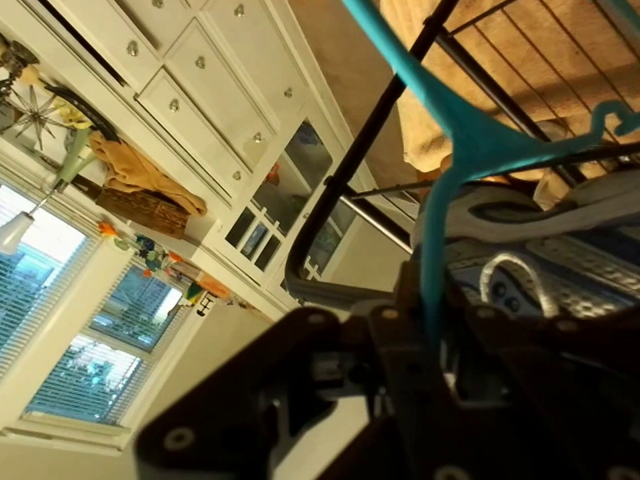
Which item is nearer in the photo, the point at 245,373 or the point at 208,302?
the point at 245,373

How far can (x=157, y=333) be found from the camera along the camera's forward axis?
8.859ft

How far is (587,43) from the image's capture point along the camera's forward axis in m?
0.507

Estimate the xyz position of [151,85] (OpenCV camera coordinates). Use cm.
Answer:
(-54.1, -49.9, 158.7)

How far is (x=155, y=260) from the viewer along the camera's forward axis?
2.206 metres

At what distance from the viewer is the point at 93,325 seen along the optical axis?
238.7 centimetres

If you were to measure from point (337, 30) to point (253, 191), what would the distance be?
74.7 centimetres

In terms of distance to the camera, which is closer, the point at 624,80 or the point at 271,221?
the point at 624,80

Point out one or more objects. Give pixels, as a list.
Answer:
- hanger [484,144]

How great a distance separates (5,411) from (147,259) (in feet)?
2.681

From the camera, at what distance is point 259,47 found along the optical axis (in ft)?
6.258

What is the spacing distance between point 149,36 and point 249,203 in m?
0.880

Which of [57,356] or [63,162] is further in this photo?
[57,356]

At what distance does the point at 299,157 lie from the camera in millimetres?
2532

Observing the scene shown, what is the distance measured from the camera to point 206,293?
2.394 metres

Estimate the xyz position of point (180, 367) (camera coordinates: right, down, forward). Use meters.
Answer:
(-0.774, 0.705, 2.727)

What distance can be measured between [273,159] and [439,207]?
2108mm

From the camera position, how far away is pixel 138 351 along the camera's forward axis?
2650 mm
